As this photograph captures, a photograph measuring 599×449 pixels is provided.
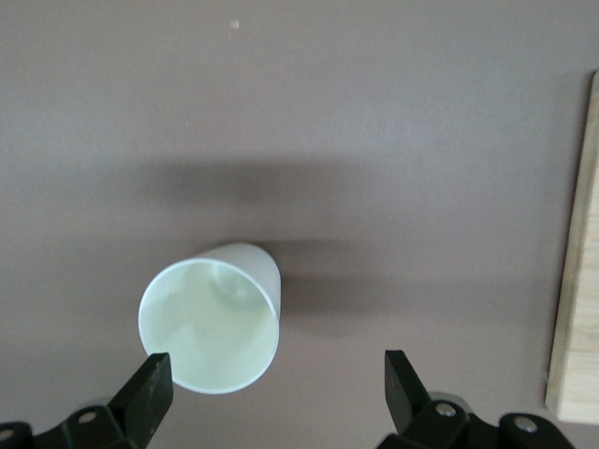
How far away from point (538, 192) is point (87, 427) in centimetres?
27.0

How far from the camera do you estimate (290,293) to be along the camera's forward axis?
0.27 m

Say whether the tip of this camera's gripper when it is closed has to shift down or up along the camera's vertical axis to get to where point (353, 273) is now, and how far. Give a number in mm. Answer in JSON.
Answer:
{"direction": "up", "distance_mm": 26}

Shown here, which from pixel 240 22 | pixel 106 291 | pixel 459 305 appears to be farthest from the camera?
pixel 106 291

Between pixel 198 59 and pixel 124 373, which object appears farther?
pixel 124 373

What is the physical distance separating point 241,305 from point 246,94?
0.490ft

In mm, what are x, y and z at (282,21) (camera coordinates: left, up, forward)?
(13, 133, 233)

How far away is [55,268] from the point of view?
27.8 centimetres

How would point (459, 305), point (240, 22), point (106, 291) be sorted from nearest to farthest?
1. point (240, 22)
2. point (459, 305)
3. point (106, 291)

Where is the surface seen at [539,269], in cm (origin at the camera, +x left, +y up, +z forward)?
(-16.5, -3.0, 24.9)

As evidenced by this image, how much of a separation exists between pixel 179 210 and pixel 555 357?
28.8 cm

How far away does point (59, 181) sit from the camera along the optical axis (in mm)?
265

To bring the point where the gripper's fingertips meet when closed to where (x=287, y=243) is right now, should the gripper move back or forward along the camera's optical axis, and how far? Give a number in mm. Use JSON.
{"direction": "forward", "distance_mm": 96}

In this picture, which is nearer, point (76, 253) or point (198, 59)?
point (198, 59)

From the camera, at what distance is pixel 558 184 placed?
238 mm

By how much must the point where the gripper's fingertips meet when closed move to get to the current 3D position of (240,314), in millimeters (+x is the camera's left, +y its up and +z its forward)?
(34, -5, 100)

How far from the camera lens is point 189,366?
0.21 meters

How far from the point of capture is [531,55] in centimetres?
22.5

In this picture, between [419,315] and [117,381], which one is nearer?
[419,315]

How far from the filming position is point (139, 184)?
26.1 cm

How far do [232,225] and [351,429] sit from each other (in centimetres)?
18.5

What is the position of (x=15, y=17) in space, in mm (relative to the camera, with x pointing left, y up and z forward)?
(195, 142, 246)

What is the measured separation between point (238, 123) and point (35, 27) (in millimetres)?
154

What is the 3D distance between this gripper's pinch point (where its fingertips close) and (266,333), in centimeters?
6.1

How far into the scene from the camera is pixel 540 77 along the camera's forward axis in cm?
22.7

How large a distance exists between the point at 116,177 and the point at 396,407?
0.24 metres

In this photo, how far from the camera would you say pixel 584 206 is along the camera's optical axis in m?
0.23
